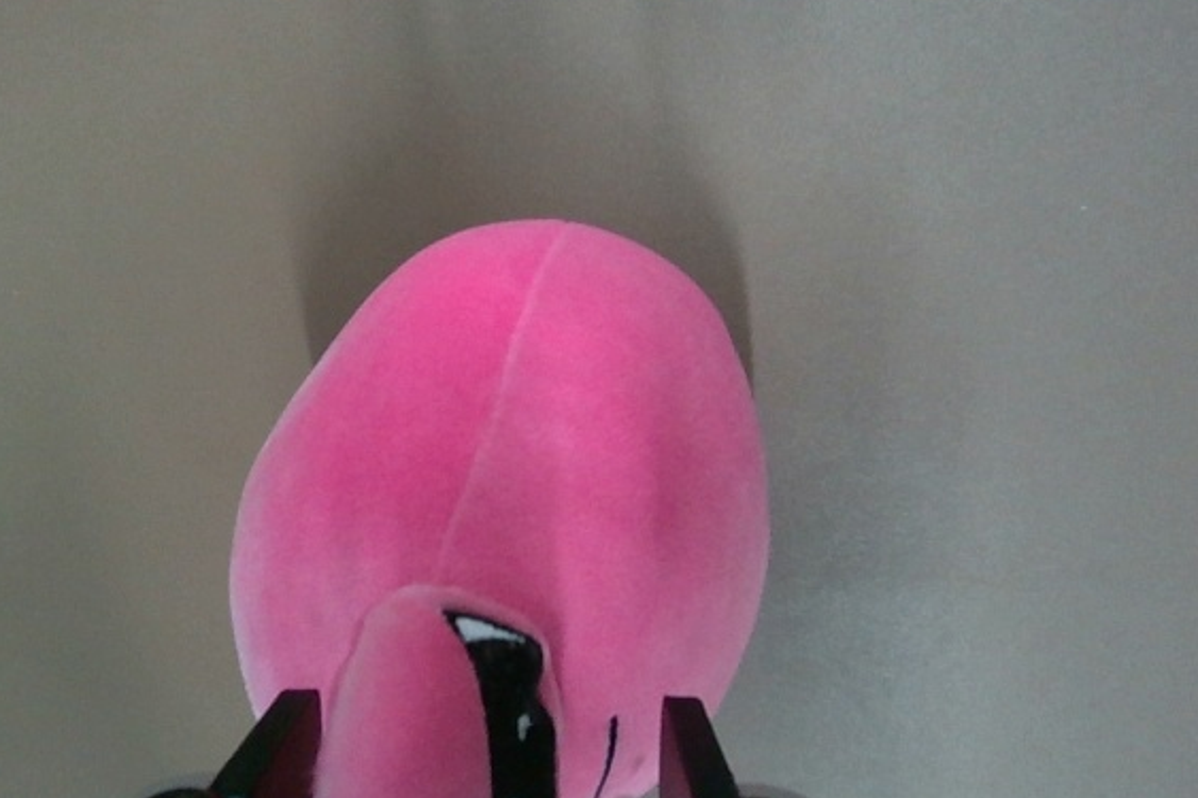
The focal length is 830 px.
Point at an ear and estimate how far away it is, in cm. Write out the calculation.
Location: (403, 773)
Opposite edges: (318, 775), (488, 775)
Span in the image = 488 - 318 = 170 px
Actual span ~ 2.4 cm
Depth = focal length * actual span / span in the image = 830 * 2.4 / 170 = 11.7 cm
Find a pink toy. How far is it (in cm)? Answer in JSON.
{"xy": [503, 535], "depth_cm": 14.9}
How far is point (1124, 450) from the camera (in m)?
0.23
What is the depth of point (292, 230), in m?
0.28
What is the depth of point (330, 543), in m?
0.16
